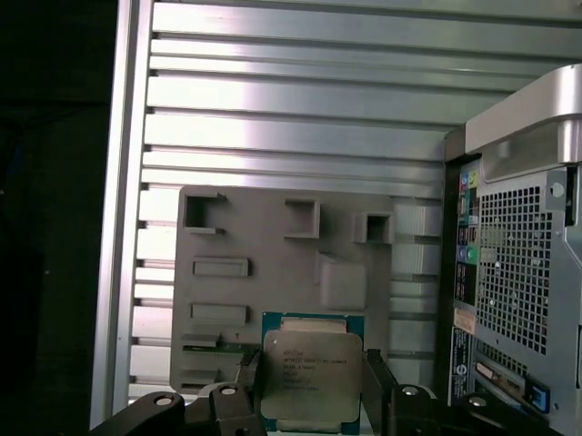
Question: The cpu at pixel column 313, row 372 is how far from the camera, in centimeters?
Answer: 15.3

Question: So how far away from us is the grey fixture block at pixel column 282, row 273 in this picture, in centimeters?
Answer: 36.4

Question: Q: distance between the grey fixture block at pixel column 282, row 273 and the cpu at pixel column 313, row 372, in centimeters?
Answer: 21.2

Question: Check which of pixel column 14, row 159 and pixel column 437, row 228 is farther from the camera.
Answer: pixel column 14, row 159

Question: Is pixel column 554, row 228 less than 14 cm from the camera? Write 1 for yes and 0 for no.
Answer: 0

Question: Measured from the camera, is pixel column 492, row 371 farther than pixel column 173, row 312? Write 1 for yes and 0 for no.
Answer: 0

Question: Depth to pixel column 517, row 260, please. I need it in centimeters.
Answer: 26.2

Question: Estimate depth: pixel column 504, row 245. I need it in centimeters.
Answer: 28.0

